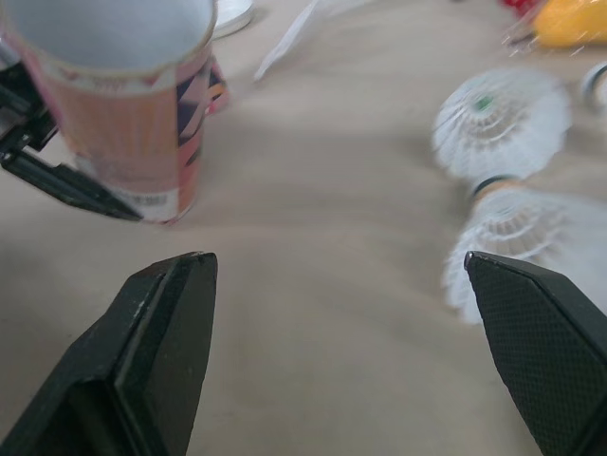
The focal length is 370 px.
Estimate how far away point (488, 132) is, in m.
0.211
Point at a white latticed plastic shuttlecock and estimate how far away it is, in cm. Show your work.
Pixel: (505, 123)
Edges: (498, 69), (504, 172)
Apparent span = √((504 − 498)² + (172 − 69)²) = 103 px
Actual span ≈ 5.9 cm
Distance = focal length × actual span / apparent span = 370 × 5.9 / 103 = 21.2 cm
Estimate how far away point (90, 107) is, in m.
0.139
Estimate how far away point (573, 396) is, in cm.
6.2
